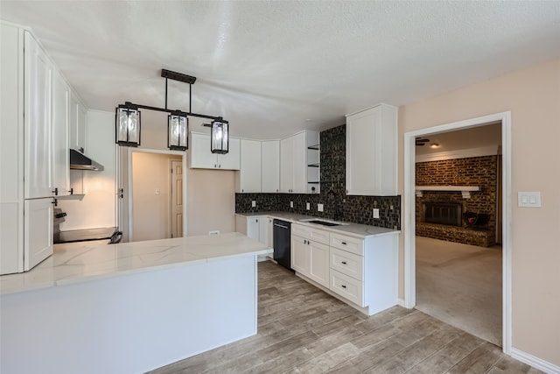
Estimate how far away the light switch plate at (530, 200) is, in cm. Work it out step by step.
Opposite edges: (517, 199), (541, 199)
Physical size ≈ 18.9 cm
Size in pixels = 541 − 517 = 24 px
Focal length ≈ 240 px
Distance from the camera = focal length × physical size / size in pixels = 240 × 18.9 / 24 = 189.0 cm
